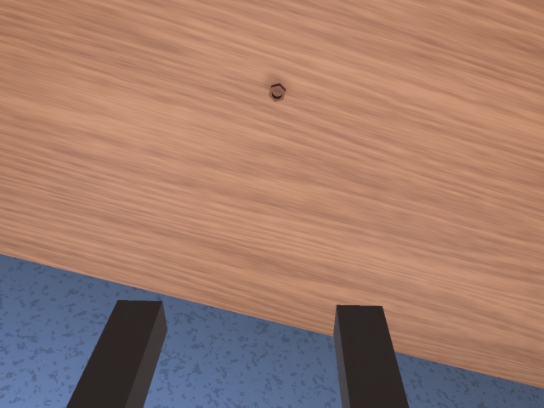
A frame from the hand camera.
Q: Calculate the distance from the spot at 184,236 to the nut at 277,98. Measure in centimetres. Reply in plain English.
A: It's about 18.6 cm.
Q: Identify the one closer to the camera: the spot at 151,218 or the nut at 277,98. Reply in plain English.
A: The nut at 277,98, by the look of it.
Q: how far away is the spot at 184,236 from the camera in this shot
Measure in centimetres. Reply in plain English.
A: About 45.6 cm from the camera.
Q: the depth at the spot at 422,191? Measure in centimetres. Reply in plain English.
A: I'd say 40.7 cm.
Q: What is the distance between the camera and the spot at 49,144? Measure in centimetres. Reply in plain English.
A: Roughly 40.5 cm from the viewpoint.
